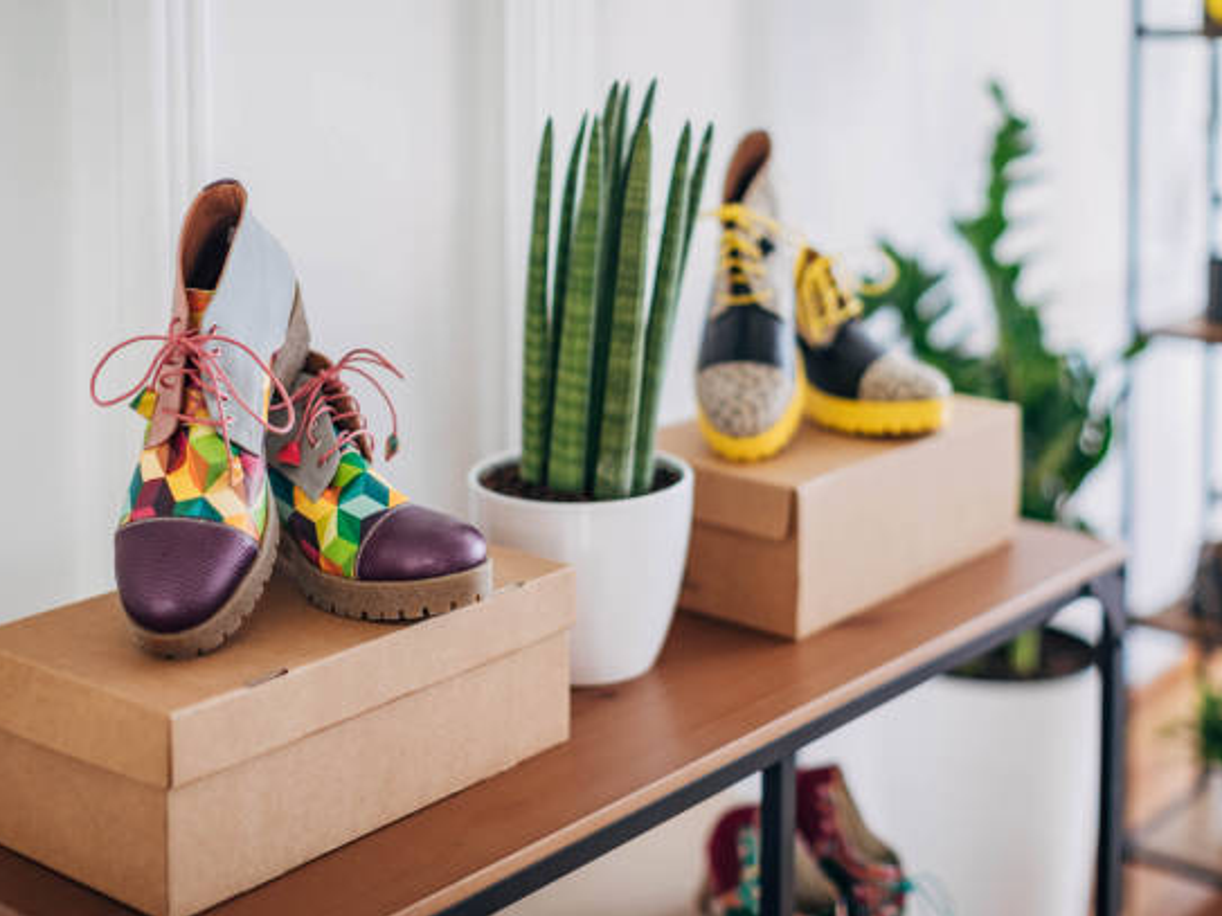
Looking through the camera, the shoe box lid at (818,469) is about 1.91 metres away.
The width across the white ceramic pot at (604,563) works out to 0.17 metres.
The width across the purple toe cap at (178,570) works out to 0.08 metres.
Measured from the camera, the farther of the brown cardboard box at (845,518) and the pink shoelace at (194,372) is the brown cardboard box.
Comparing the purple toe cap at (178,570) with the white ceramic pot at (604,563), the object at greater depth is the white ceramic pot.
